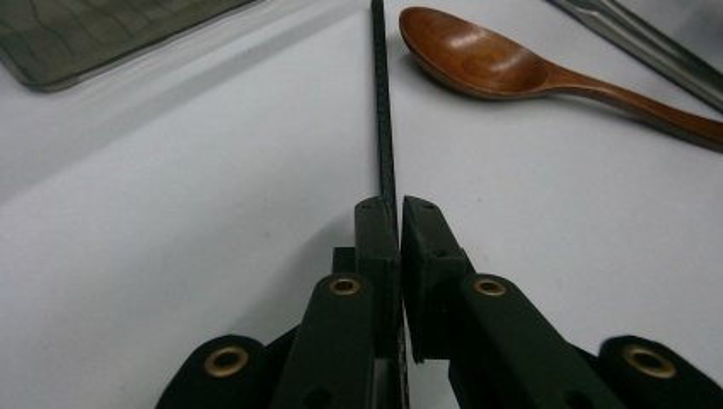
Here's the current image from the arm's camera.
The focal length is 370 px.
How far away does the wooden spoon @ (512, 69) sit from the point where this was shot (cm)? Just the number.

15.1

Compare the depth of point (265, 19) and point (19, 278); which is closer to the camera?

point (19, 278)

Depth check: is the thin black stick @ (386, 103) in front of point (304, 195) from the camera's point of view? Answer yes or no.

no

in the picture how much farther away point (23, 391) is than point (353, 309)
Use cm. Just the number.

2.5

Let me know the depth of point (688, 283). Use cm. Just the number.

12.6

